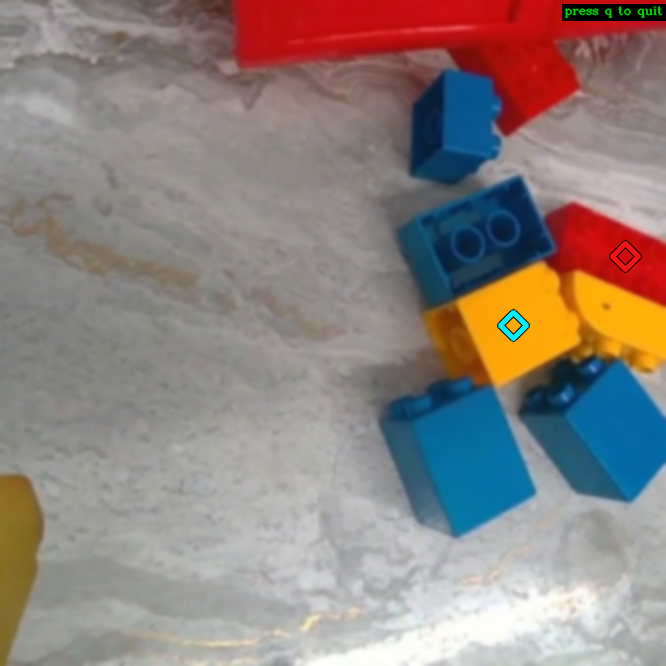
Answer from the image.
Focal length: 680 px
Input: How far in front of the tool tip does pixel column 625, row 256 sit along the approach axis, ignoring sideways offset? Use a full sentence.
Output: The approach depth from the fingertips to pixel column 625, row 256 is about 16.9 cm.
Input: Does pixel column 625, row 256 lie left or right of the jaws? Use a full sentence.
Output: Aligning the TCP with pixel column 625, row 256 requires a shift to the right.
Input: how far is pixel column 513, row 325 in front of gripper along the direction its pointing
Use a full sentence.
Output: Ignoring sideways offset, pixel column 513, row 325 is ahead of the fingertips along the gripper's pointing direction by 12.8 cm.
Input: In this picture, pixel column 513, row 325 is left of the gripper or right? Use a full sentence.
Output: To reach pixel column 513, row 325, the hand has to go right.
